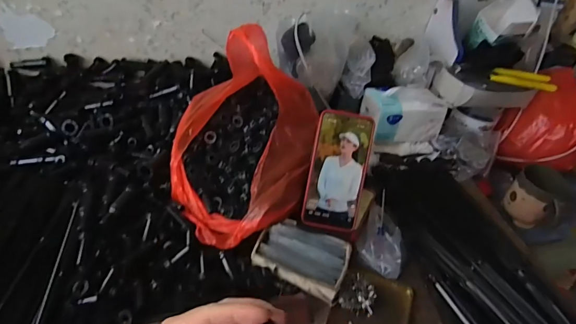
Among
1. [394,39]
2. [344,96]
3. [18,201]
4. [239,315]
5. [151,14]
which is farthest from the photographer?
[394,39]

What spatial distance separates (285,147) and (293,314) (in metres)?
0.230

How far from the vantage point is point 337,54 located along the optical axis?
75.2cm

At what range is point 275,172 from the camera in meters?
0.535

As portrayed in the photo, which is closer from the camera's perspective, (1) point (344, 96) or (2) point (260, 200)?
(2) point (260, 200)

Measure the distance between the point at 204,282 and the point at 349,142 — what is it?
27.4 cm

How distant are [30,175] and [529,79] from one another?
0.918m

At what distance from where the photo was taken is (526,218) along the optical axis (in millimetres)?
756

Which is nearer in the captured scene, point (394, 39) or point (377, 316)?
point (377, 316)

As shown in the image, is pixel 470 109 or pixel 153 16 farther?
pixel 470 109

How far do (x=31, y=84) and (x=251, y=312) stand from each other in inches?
26.48

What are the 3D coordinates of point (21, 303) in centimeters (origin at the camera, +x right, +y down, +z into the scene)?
(-29.5, 15.6, 42.1)

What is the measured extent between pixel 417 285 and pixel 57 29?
2.459 ft

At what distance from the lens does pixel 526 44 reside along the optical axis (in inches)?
33.65

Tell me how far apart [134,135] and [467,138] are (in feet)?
2.080

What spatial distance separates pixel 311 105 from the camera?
601 millimetres

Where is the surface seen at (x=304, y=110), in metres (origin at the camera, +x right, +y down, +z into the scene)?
(0.026, -0.080, 0.590)

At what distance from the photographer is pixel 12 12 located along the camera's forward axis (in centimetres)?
65.7

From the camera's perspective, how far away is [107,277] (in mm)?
467

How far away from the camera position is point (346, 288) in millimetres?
522

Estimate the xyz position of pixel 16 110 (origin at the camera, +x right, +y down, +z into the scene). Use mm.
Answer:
(-484, -93, 680)

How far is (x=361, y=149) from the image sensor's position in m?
0.536

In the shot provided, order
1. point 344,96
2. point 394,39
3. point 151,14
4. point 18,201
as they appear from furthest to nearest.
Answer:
point 394,39
point 344,96
point 151,14
point 18,201
